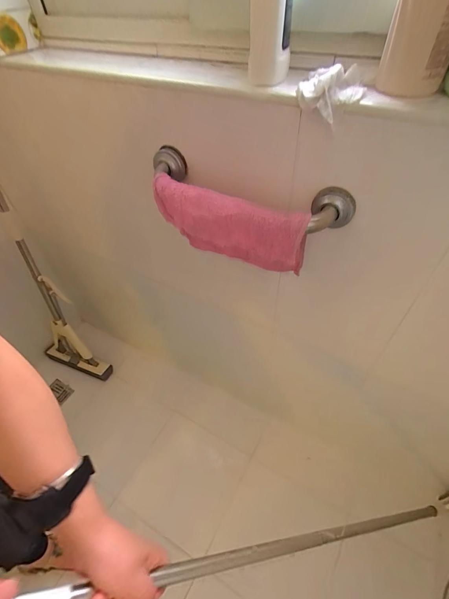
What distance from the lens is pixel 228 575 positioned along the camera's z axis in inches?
33.74

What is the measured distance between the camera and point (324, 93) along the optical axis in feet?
1.115

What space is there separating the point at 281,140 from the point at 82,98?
1.173 ft

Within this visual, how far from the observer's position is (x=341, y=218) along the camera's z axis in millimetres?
427

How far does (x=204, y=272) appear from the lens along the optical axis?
0.728 metres

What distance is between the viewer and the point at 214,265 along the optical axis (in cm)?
70.3

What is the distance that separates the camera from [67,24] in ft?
1.919

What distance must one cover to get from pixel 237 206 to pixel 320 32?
9.24 inches

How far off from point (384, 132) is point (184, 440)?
1.112 m

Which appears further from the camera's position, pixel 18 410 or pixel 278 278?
pixel 278 278

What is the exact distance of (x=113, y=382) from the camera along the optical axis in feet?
4.093

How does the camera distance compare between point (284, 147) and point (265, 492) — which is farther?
point (265, 492)

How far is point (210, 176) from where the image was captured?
541 mm

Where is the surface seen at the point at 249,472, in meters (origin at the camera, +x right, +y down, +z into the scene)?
(0.085, 0.577, 1.035)

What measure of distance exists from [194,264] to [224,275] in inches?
2.95

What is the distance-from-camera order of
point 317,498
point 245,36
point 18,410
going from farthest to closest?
1. point 317,498
2. point 245,36
3. point 18,410

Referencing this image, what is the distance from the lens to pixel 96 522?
0.316m

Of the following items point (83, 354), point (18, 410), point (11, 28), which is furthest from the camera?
point (83, 354)

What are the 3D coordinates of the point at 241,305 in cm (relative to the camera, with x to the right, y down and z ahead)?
(4.2, 1.6, 74.6)

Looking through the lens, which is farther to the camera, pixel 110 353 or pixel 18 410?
pixel 110 353

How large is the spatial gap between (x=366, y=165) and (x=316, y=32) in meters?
0.180

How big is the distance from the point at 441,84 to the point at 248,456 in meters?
1.067

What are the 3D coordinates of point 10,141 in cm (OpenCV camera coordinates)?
(-50.4, -37.1, 72.8)
